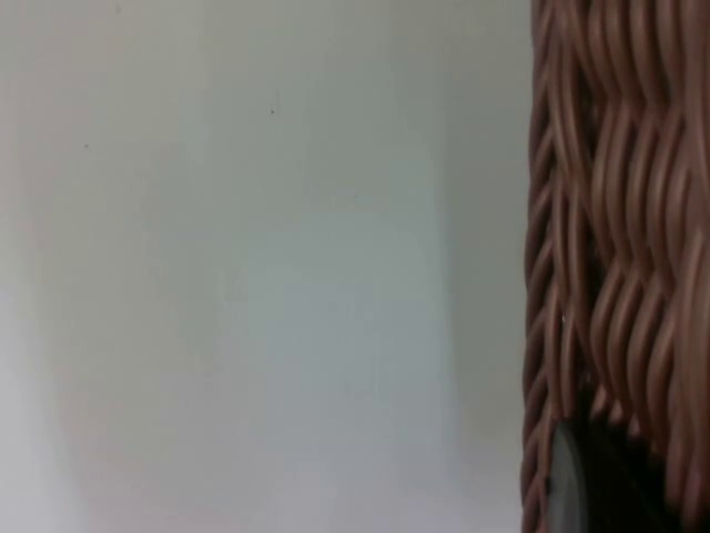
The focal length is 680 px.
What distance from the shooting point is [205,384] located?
24.5 centimetres

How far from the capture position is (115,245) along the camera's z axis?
0.730ft

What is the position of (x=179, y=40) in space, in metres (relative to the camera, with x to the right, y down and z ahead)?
(-0.058, -0.076, 0.220)

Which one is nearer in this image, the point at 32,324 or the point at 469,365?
the point at 32,324

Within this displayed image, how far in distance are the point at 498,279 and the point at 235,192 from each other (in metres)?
0.123

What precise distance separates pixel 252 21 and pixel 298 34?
0.017 meters

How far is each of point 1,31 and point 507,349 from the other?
0.742 feet

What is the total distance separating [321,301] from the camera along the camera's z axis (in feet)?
0.851

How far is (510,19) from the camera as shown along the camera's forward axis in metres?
0.272

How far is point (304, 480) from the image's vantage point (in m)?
0.270

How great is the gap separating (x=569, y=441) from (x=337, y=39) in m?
0.171

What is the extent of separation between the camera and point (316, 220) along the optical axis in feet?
0.829

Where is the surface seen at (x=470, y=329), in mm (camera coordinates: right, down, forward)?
(48, 22, 294)

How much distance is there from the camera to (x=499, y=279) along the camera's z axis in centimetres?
29.6

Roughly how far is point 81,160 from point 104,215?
18mm

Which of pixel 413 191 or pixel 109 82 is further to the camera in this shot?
pixel 413 191

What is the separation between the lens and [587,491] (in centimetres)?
11.7

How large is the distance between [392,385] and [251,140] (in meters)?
0.115

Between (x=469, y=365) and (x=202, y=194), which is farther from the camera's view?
(x=469, y=365)

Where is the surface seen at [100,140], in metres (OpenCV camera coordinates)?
(-0.081, -0.043, 0.215)

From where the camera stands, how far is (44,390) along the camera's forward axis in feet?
0.723
